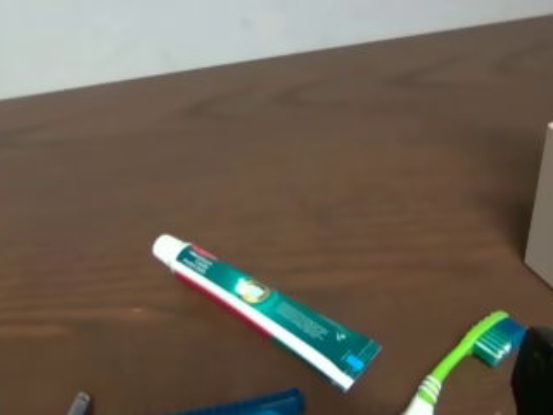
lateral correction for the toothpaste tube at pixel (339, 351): Right.
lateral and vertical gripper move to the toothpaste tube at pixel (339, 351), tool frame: Right by 5.2 centimeters / down by 13.3 centimeters.
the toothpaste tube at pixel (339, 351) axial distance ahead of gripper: 13.5 centimeters.
